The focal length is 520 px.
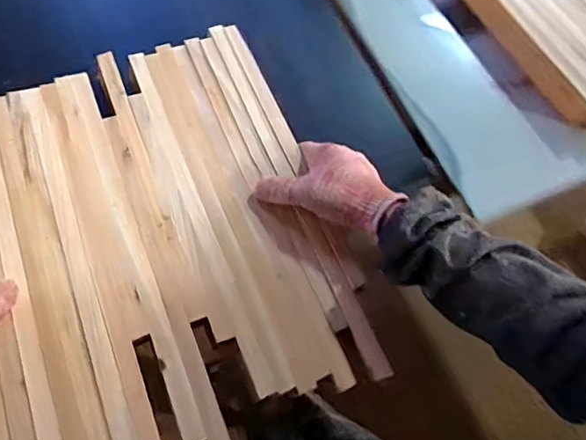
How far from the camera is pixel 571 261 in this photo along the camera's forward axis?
172.5 centimetres

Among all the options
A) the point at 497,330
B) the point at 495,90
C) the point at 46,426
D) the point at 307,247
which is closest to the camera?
the point at 46,426

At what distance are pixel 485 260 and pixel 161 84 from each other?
0.396 metres

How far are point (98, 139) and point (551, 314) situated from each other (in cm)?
46.4

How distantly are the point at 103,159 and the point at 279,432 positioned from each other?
41.2cm

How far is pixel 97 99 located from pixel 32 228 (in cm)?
16.8

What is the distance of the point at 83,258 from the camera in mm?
510

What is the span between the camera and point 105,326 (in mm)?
492

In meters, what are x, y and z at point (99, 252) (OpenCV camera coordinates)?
(-0.195, 0.030, 0.516)

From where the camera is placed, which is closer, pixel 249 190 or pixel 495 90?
pixel 249 190

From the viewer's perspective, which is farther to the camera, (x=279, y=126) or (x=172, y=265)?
(x=279, y=126)

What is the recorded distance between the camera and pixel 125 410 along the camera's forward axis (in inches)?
18.85

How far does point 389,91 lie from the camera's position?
693 mm

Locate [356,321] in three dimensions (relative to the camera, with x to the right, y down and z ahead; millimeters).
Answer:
(59, 97, 559)

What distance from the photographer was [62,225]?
516mm

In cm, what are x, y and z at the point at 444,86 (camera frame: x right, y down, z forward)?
(23.1, -20.9, 81.1)

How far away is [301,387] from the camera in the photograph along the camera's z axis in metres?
0.527

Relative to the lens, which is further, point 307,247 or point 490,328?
point 307,247

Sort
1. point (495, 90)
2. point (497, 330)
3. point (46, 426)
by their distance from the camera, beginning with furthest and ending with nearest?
point (495, 90)
point (497, 330)
point (46, 426)

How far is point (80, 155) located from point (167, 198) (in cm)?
10.8

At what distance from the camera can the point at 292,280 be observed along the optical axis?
55.8 centimetres

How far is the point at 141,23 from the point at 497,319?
56.1 cm

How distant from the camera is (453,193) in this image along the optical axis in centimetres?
68.1
